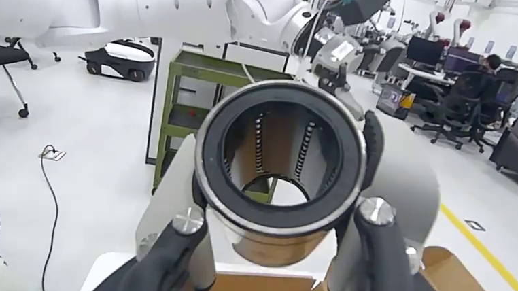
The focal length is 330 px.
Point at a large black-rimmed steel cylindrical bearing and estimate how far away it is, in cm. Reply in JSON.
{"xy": [273, 134], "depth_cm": 11.7}
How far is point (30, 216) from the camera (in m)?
1.444
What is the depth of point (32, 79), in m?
2.834
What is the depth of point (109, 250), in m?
1.381
